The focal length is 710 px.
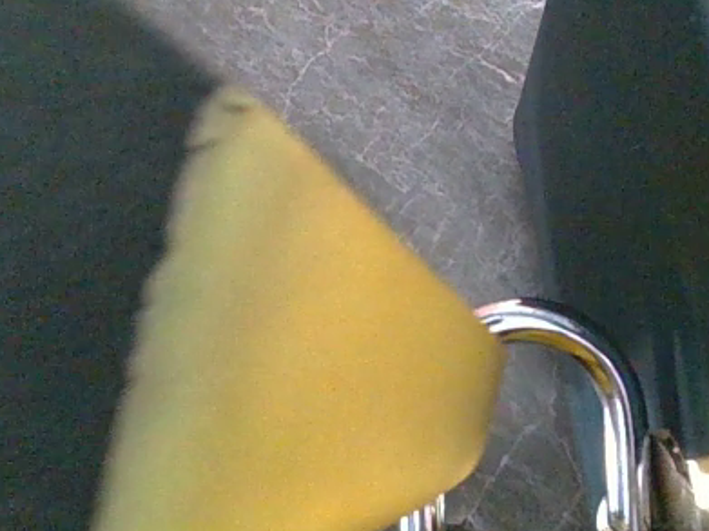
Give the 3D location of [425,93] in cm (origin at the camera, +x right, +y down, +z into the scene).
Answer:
(1.5, -3.6, 15.3)

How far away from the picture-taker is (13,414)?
0.039 m

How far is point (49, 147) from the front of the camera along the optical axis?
0.039m

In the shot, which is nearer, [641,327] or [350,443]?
[350,443]

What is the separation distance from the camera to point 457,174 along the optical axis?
0.146 m

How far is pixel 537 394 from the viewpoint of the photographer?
0.421ft

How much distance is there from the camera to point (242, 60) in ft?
0.530

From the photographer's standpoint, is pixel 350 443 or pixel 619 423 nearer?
pixel 350 443

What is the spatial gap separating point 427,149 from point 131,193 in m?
0.114

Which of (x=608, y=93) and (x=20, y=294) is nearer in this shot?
(x=20, y=294)

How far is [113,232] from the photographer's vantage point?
0.131ft

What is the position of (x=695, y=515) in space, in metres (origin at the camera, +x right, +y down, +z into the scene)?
(0.033, 0.024, 0.064)

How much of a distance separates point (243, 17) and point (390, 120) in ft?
0.139

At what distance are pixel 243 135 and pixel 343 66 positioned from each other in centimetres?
12.1

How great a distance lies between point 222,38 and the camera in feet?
0.539

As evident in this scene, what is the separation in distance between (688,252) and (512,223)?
7.7cm

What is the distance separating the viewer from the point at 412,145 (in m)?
0.149
